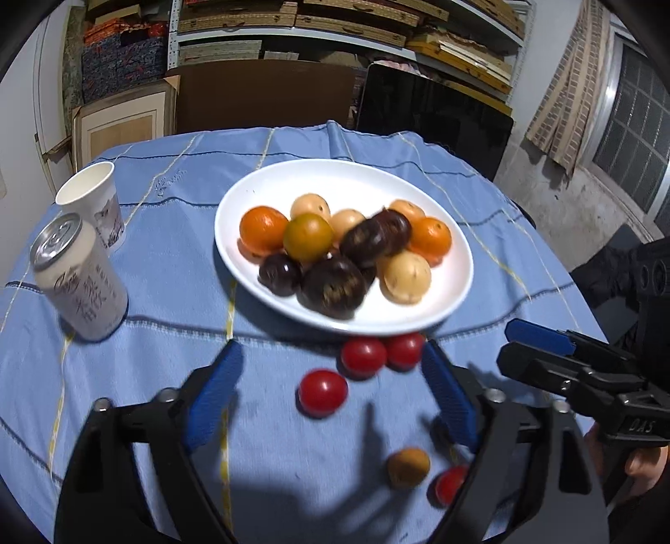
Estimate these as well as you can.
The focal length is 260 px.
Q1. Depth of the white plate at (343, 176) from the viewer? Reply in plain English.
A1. Maybe 32.3 cm.

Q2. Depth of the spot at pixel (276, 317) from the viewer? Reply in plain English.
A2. Maybe 19.2 cm.

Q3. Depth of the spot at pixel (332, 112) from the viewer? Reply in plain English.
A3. Maybe 105.5 cm.

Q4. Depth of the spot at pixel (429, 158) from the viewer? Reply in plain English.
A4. Maybe 50.5 cm.

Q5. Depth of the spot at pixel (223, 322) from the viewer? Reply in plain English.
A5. Maybe 18.2 cm.

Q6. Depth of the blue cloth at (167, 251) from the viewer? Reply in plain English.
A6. Maybe 21.5 cm.

